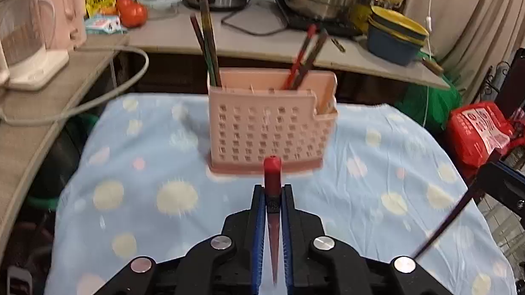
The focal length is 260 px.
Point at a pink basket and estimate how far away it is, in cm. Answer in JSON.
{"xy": [256, 119], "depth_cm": 34.1}
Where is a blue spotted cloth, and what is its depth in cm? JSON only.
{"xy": [143, 192], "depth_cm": 33.7}
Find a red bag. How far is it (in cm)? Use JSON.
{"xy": [478, 129], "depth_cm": 87.3}
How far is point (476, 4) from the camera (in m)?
0.91
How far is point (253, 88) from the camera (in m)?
0.38
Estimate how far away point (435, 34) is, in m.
1.08
